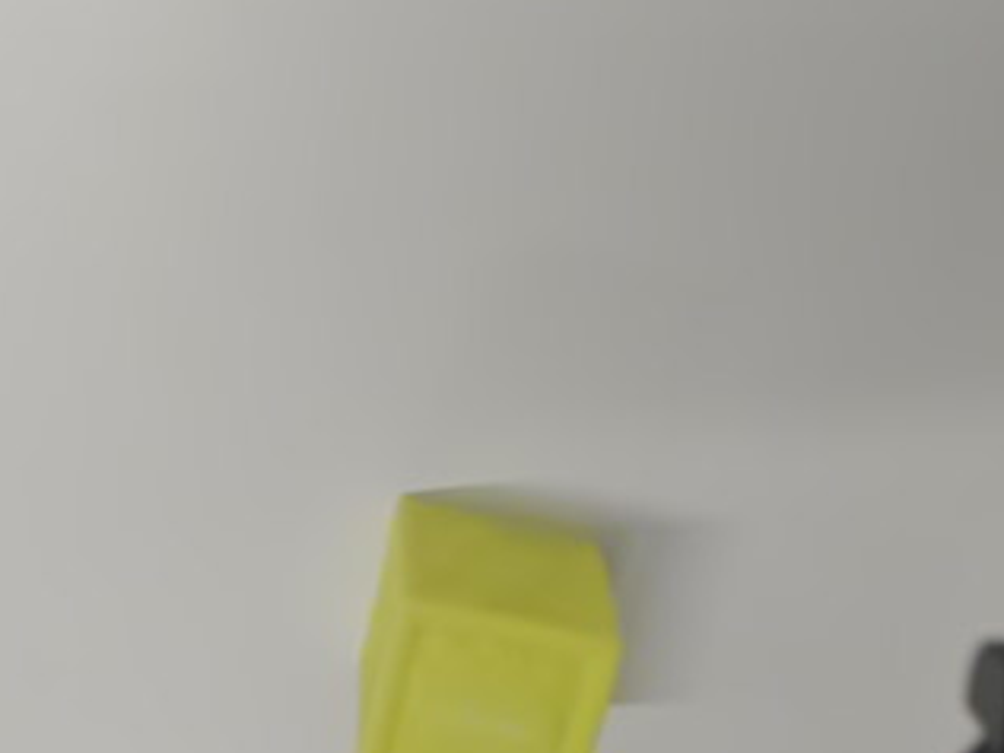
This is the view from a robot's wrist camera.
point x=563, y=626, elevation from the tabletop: 0.049 metres
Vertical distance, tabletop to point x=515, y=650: 0.051 metres
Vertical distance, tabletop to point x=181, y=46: 0.000 metres
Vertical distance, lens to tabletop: 0.390 metres
